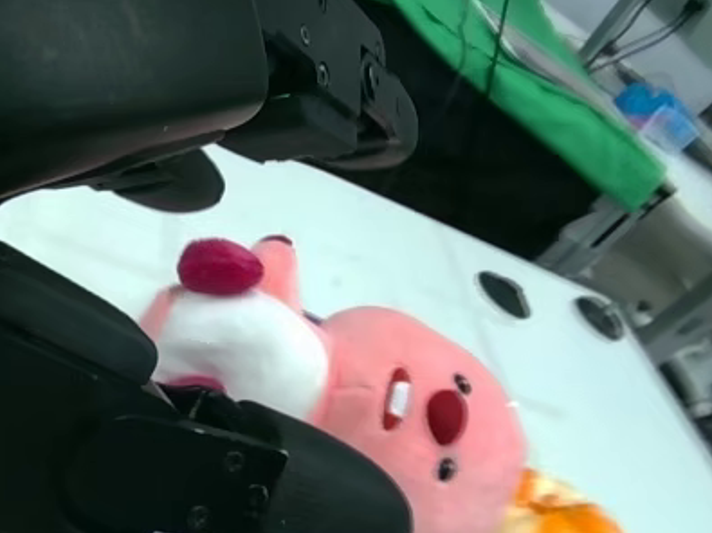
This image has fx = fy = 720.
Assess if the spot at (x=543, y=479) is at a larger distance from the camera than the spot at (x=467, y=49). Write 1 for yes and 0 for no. 0
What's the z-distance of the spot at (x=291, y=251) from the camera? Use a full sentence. The distance between the lens and the spot at (x=291, y=251) is 13.3 inches.
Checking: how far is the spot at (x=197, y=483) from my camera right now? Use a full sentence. The spot at (x=197, y=483) lies at roughly 4.1 inches from the camera.
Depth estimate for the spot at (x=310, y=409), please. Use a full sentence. The photo places the spot at (x=310, y=409) at a depth of 11.0 inches.
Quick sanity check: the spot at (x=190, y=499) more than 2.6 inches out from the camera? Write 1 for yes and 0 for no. 1
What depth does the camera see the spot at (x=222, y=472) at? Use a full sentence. The spot at (x=222, y=472) is at a depth of 4.2 inches.
